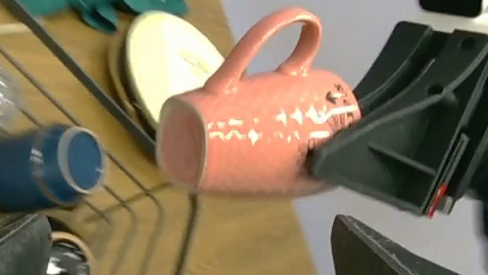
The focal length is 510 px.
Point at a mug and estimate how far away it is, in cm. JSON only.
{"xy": [238, 134], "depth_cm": 21.7}
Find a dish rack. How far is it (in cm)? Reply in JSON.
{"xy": [137, 224], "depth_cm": 53.1}
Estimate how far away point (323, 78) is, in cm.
25.3
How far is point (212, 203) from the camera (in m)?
0.656
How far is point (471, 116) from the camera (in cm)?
27.3
